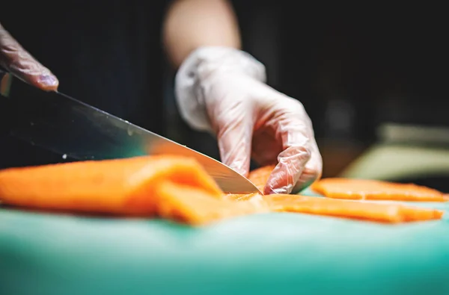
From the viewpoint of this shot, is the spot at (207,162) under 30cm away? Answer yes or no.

no

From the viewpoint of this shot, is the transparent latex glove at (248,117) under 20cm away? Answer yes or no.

no

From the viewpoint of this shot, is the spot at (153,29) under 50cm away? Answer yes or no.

no

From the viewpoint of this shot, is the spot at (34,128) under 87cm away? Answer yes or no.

yes

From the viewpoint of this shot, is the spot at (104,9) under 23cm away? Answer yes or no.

no

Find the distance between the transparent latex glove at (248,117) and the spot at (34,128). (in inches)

About 6.0in apart.

